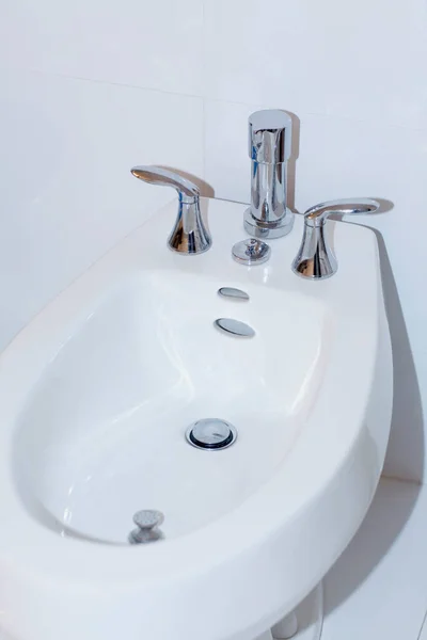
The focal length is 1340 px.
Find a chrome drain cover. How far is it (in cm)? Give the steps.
Position in the image: (210, 434)
Edges: (186, 433), (236, 434)
Size in the image = √((236 - 186)² + (434 - 433)²) = 50 px
Physical size ≈ 5.9 cm
Distance = focal length · physical size / size in the image = 1340 · 5.9 / 50 = 158.1 cm
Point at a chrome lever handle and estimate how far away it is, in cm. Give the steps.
Position in the image: (187, 211)
Edges: (154, 165), (202, 252)
Size in the image = √((202 - 154)² + (252 - 165)²) = 99 px
Physical size ≈ 11.7 cm
Distance = focal length · physical size / size in the image = 1340 · 11.7 / 99 = 158.4 cm
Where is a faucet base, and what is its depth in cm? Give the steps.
Position in the image: (268, 226)
Edges: (243, 224), (293, 225)
Size in the image = √((293 - 243)² + (225 - 224)²) = 50 px
Physical size ≈ 6.0 cm
Distance = focal length · physical size / size in the image = 1340 · 6.0 / 50 = 160.8 cm
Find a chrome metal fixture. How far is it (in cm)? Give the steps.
Position in the image: (269, 174)
Edges: (267, 237), (270, 109)
Size in the image = √((270 - 267)² + (237 - 109)²) = 128 px
Physical size ≈ 15.2 cm
Distance = focal length · physical size / size in the image = 1340 · 15.2 / 128 = 159.1 cm
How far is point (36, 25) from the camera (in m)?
1.734
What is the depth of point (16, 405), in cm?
138.5
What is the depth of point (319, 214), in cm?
152.8
